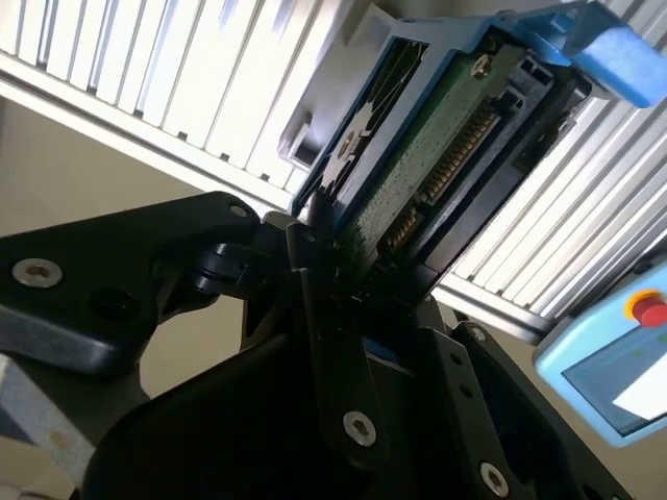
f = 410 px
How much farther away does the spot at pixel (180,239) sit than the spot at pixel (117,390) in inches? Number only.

1.1

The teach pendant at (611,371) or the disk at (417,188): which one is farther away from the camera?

teach pendant

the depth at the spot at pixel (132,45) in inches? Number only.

13.2

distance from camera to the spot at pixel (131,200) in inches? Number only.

50.5

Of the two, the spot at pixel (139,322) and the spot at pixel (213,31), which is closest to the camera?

spot at pixel (139,322)

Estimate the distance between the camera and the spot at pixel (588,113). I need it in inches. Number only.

13.7

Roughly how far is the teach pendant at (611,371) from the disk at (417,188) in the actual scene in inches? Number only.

18.7

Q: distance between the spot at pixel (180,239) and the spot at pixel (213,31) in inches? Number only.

11.7

